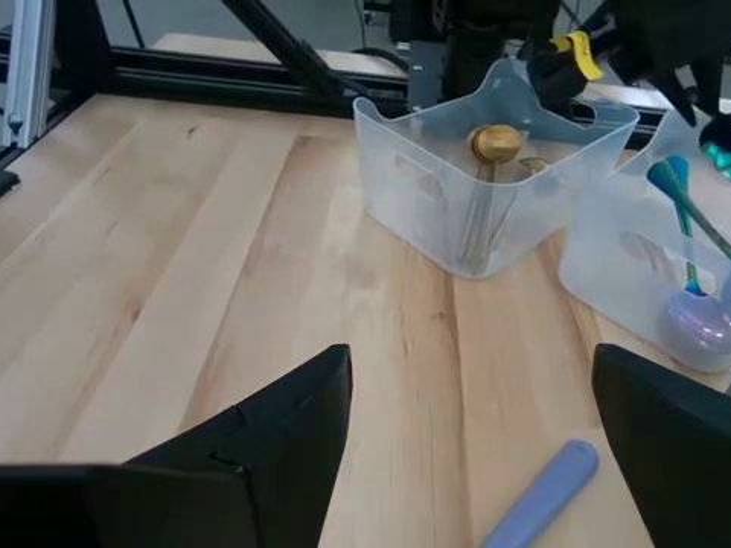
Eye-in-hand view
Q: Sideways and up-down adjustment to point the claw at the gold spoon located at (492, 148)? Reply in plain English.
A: For a straight-on approach to the gold spoon located at (492, 148), shift the end effector 1.6 in to the right and 0.3 in up.
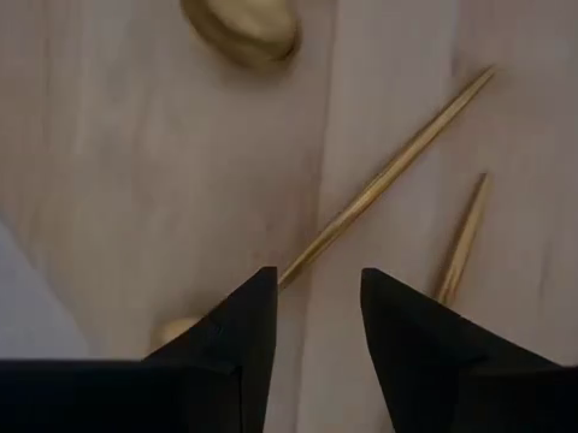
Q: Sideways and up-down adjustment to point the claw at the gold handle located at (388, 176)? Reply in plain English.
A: For a straight-on approach to the gold handle located at (388, 176), shift the end effector 1.1 in to the right and 0.8 in up.
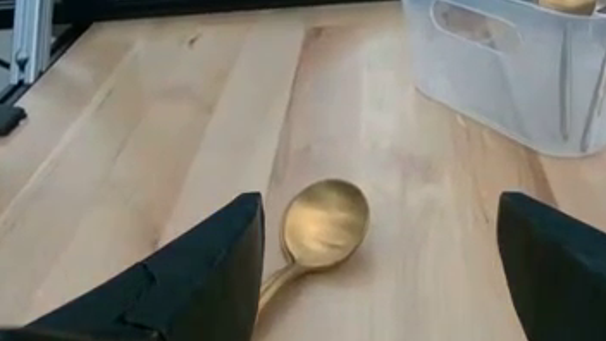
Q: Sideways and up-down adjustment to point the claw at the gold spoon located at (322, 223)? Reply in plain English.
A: For a straight-on approach to the gold spoon located at (322, 223), shift the end effector 0.6 in to the left and 2.6 in down.
